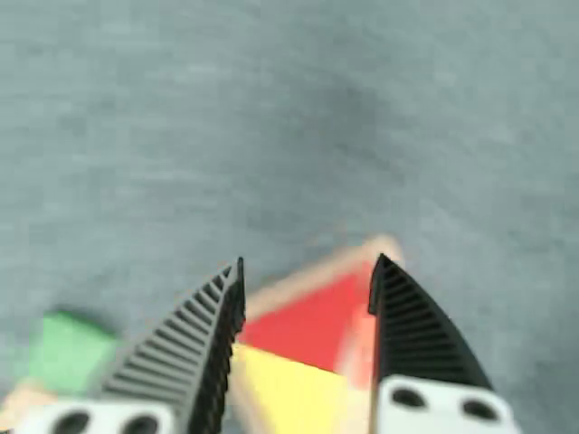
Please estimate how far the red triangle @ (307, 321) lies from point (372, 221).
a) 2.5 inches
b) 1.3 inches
a
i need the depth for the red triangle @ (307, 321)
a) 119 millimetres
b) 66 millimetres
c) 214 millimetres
c
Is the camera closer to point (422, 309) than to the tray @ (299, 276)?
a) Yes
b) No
a
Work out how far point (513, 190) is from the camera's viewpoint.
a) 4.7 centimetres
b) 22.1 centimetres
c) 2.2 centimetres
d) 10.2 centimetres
b
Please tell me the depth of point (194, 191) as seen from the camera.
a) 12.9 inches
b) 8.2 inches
b
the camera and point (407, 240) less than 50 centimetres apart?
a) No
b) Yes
b
